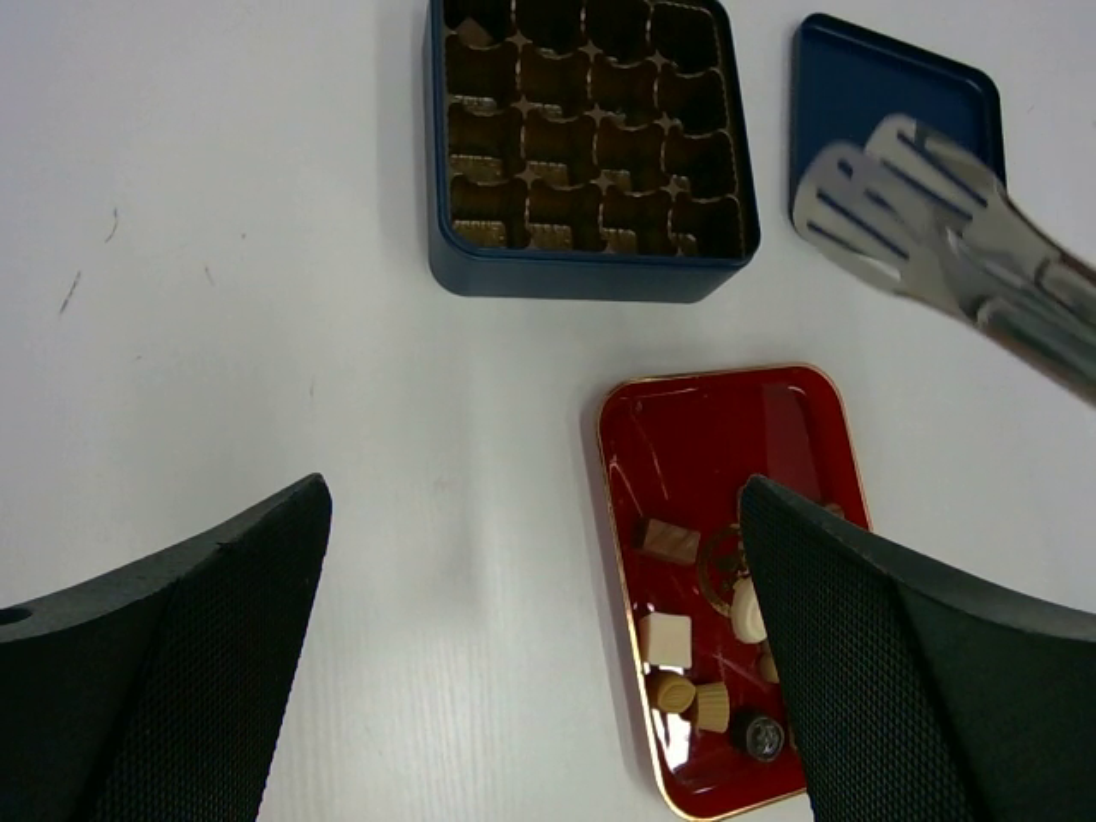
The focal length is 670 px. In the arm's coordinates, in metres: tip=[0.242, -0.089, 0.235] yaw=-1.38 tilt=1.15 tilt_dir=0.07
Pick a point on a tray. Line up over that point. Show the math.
Tray: at (720, 428)
Spot straight below the gripper: (433, 552)
Gap right in the picture: about 0.170 m
Gap up in the picture: about 0.075 m
Picture right, in the arm's axes = (cos(yaw), sin(yaw)) = (cos(-1.38), sin(-1.38)) = (0.190, -0.982)
Picture up, in the arm's axes = (-sin(yaw), cos(yaw)) = (0.982, 0.190)
Move = gap right * picture right + gap up * picture up = 0.170 * (0.190, -0.982) + 0.075 * (0.982, 0.190) = (0.106, -0.153) m
Target = tip + move = (0.242, -0.089) + (0.106, -0.153) = (0.348, -0.242) m
Distance to move = sqrt(0.106^2 + (-0.153)^2) = 0.186 m
Lined up before the move (within 0.02 m)? 0.186 >= 0.02, so no
